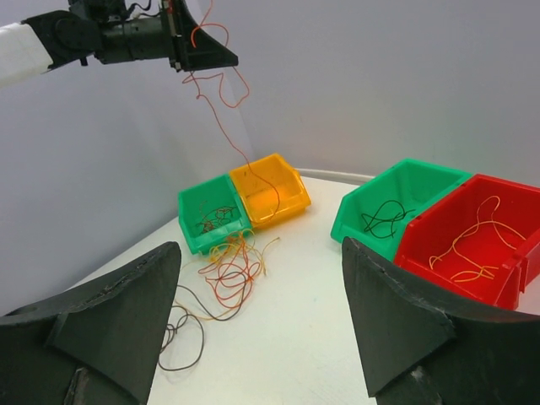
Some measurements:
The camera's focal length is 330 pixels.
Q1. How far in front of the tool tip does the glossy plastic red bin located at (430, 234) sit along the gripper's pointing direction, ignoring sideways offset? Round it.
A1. 16 cm

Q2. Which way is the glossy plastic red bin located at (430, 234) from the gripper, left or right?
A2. right

